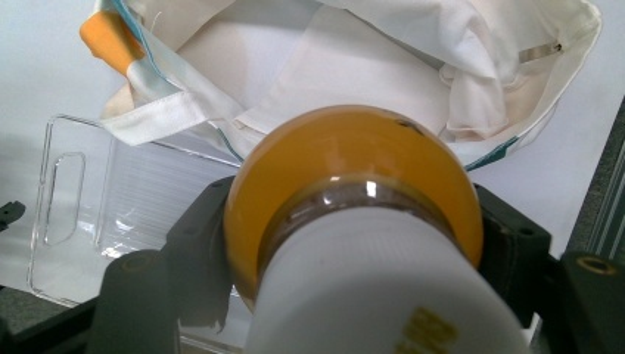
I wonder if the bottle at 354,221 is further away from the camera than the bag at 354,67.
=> No.
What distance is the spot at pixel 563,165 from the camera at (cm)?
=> 29
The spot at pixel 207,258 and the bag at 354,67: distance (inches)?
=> 10
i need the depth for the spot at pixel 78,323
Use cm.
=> 6
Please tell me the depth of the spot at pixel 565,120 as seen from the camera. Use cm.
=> 29
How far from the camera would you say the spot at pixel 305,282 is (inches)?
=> 2
